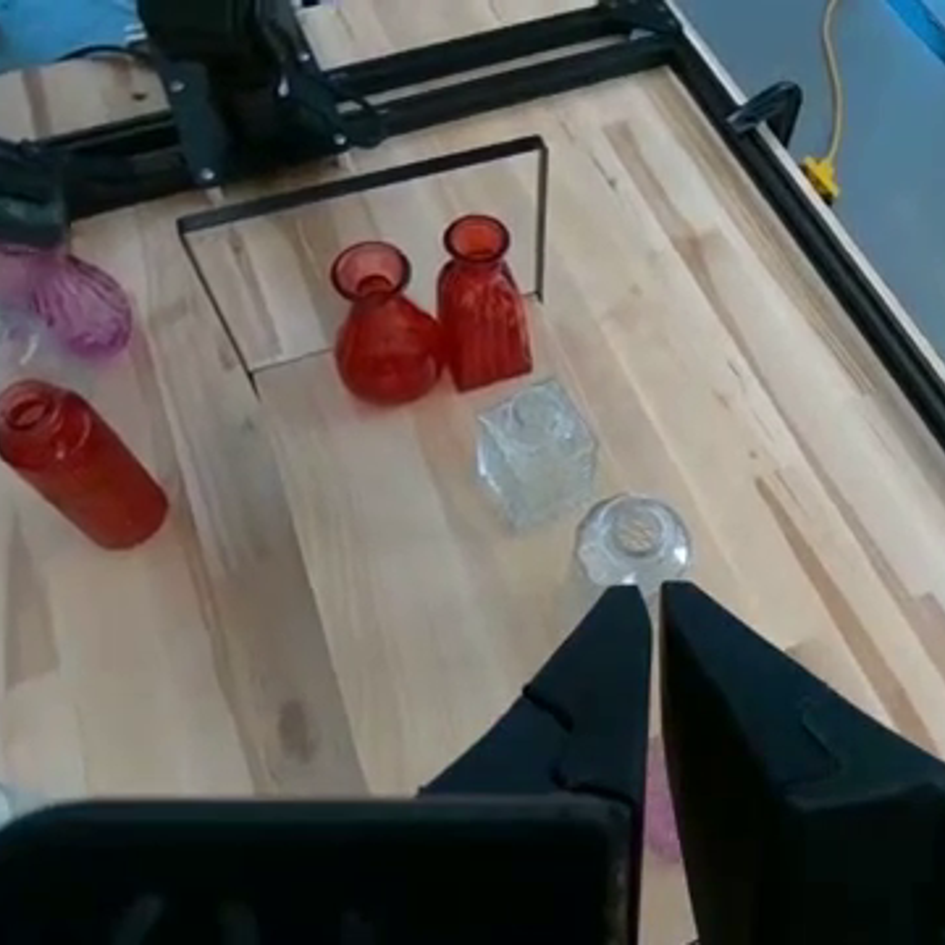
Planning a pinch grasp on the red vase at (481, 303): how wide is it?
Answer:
Around 4.8cm.
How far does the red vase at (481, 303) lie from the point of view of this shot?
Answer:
Around 50.0cm.
